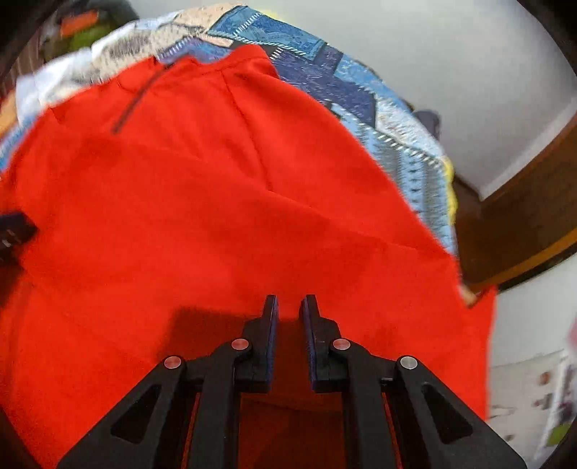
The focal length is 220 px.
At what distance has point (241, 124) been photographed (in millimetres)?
143

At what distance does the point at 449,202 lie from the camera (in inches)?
9.42

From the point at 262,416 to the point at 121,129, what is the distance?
0.239m

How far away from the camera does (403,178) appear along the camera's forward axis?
216mm

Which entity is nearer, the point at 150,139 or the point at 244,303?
the point at 244,303

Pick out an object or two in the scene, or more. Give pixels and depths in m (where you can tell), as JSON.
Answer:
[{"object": "bedspread", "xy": [361, 97], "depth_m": 0.281}, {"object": "brown wooden door", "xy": [523, 217]}]

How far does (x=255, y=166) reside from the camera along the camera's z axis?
13.9cm

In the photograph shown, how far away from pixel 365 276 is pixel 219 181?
0.105m

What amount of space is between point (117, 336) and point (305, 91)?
10.87 inches

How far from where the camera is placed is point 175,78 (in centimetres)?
14.7

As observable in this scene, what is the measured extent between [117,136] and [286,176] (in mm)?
157

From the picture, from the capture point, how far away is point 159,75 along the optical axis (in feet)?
0.492

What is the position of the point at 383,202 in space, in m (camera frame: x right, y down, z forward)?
(0.065, -0.028, 0.144)

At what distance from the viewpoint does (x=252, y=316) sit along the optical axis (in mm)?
108

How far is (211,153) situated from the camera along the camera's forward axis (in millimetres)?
135

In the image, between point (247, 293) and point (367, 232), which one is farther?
point (367, 232)

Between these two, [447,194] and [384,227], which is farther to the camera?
[447,194]

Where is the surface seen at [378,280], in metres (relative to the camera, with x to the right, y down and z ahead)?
(0.051, 0.022, 0.122)
